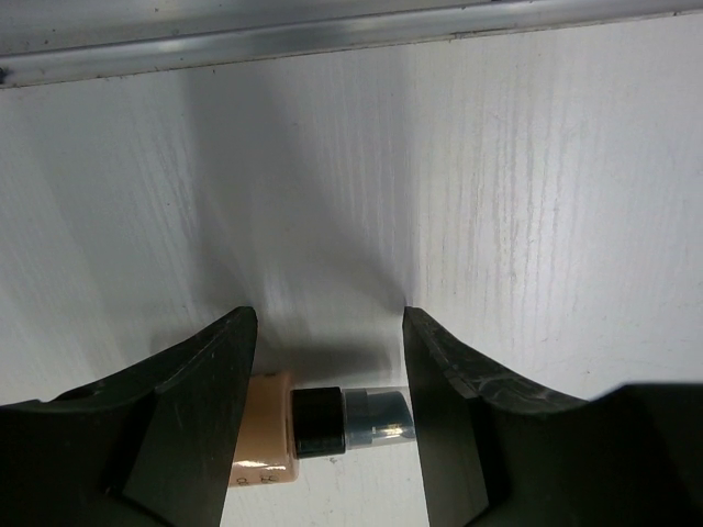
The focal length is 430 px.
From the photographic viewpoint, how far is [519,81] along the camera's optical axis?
122mm

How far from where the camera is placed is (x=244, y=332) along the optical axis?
13.4 cm

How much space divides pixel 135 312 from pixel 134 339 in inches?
0.46

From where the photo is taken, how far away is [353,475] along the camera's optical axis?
191 mm

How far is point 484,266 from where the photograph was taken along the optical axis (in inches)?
5.82

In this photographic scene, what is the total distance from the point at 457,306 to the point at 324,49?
9.5 centimetres

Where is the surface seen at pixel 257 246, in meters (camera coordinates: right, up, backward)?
(-0.028, 0.007, -0.139)

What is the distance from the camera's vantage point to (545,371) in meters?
0.172

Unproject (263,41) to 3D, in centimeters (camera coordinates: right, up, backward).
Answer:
(-2.2, 6.2, -11.7)

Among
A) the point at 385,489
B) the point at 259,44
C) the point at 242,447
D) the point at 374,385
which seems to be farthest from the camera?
the point at 385,489

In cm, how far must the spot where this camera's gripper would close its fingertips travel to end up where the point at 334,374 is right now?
2.8

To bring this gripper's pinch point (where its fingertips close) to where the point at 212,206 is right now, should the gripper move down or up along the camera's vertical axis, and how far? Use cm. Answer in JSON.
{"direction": "up", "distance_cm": 3.5}

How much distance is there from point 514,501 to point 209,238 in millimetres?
110

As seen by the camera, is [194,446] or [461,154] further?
[461,154]

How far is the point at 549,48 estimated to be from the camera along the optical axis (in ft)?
0.390

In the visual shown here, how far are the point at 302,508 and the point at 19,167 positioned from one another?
0.580 ft

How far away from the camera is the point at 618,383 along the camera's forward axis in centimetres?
17.8

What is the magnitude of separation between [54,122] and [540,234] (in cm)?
15.1

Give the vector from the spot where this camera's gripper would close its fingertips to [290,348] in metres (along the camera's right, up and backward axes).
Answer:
(-0.014, -0.013, -0.008)

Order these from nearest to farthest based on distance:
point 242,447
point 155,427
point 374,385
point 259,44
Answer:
point 155,427 < point 259,44 < point 242,447 < point 374,385

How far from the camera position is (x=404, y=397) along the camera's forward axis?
6.15 inches

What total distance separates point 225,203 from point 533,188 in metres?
0.097

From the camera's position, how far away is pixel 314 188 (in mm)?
131

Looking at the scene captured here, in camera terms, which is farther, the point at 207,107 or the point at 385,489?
the point at 385,489

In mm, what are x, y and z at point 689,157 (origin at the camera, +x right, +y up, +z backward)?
(110, 35, -136)

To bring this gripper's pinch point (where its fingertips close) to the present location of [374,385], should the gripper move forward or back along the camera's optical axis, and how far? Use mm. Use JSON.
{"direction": "forward", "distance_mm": 19}

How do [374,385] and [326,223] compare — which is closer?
[326,223]
